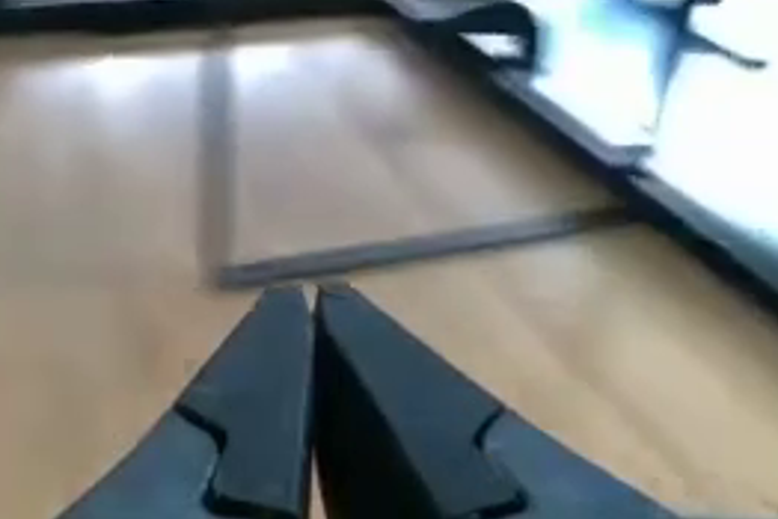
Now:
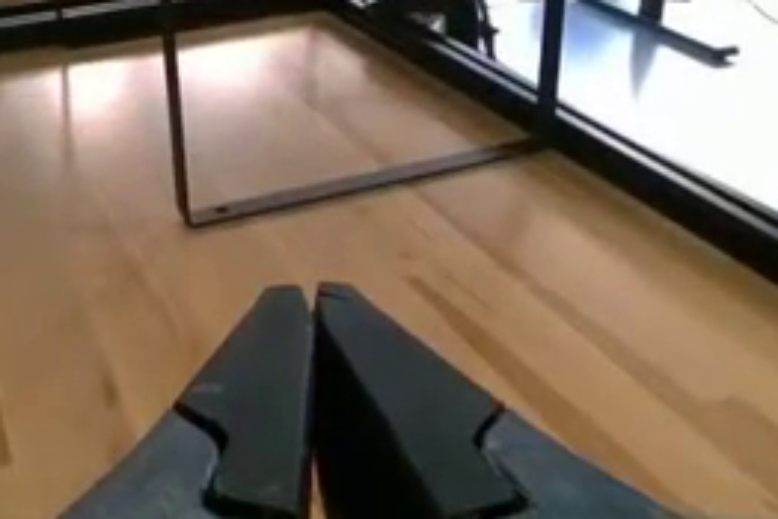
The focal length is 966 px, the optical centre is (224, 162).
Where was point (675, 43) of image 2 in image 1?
[705, 49]
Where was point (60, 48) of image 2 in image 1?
[82, 36]
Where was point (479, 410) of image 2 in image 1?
on the gripper
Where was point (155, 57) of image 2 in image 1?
[185, 60]
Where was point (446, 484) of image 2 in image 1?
on the gripper
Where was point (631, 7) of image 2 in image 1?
[675, 8]
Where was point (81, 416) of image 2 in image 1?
out of view
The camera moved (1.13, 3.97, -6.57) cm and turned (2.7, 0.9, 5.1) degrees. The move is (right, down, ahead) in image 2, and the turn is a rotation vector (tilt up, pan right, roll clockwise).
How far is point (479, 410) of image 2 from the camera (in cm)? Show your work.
In image 1: it moves with the camera, so can't triangulate
Depth: about 7.3 cm
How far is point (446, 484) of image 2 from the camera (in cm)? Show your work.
In image 1: it moves with the camera, so can't triangulate
Depth: about 6.2 cm
